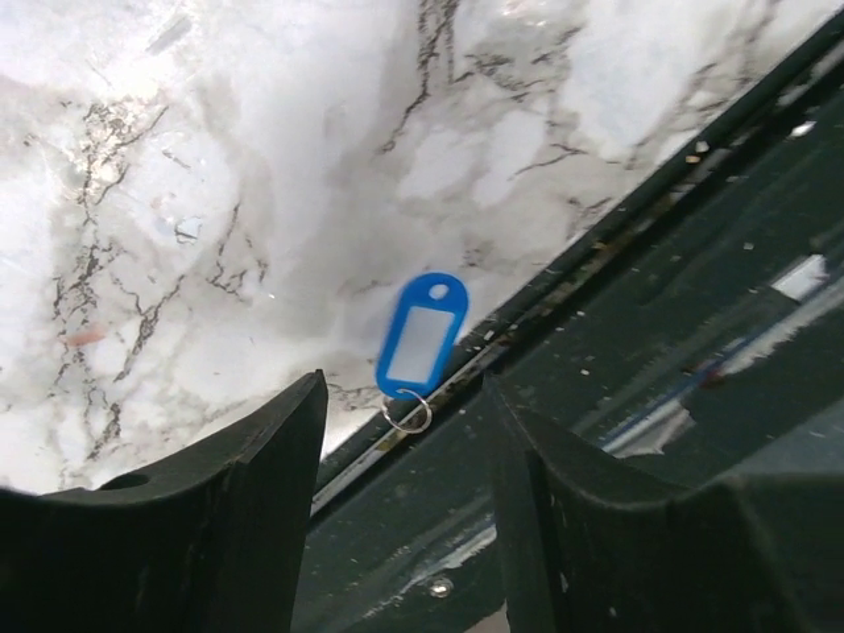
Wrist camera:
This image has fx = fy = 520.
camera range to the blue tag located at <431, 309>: 164 millimetres
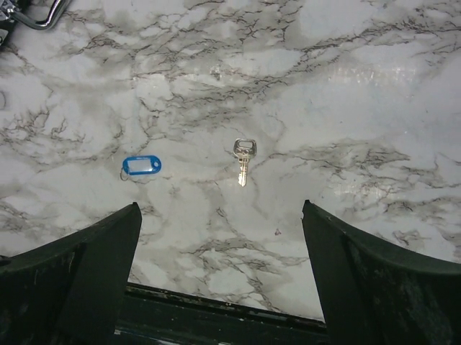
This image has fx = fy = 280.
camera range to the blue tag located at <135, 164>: 340 millimetres
